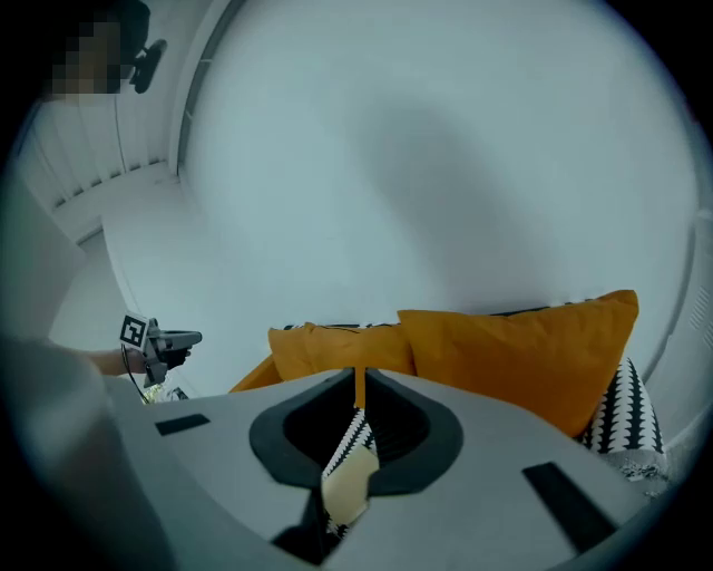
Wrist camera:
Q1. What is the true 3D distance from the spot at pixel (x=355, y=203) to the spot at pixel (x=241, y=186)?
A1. About 77.2 cm

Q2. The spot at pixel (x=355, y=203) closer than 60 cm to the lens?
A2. Yes

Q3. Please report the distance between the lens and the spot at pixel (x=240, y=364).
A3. About 150.2 cm

